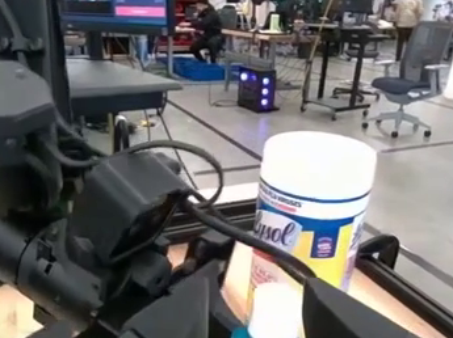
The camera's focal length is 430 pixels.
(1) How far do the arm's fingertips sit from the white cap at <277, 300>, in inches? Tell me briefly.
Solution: About 3.6 inches.
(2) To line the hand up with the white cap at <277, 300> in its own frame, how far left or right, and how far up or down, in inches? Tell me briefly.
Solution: Go 0.7 inches right and 1.9 inches down.
